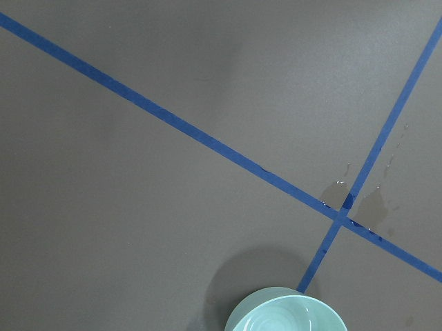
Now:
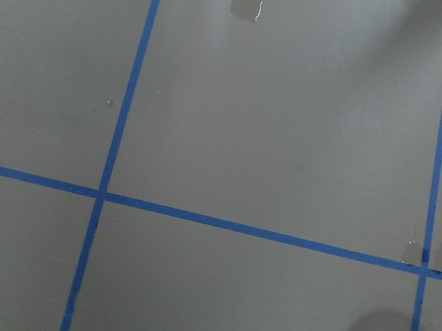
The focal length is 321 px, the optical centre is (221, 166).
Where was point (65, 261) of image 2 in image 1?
out of view
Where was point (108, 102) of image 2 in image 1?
out of view
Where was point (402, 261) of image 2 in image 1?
[320, 199]
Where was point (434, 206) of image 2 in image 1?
[379, 149]
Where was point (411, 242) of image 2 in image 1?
[338, 181]
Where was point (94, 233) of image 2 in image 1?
out of view
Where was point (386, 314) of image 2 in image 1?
[281, 253]
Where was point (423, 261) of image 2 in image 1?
[344, 207]
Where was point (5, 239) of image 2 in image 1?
out of view
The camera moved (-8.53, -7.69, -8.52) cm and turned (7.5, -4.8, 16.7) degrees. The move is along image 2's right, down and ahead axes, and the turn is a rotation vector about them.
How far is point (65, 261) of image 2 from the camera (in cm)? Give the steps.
Same point in image 1: out of view, so can't triangulate
Depth ~ 36.8 cm
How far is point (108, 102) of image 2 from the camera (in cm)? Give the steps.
Same point in image 1: out of view, so can't triangulate
Depth ~ 38.9 cm
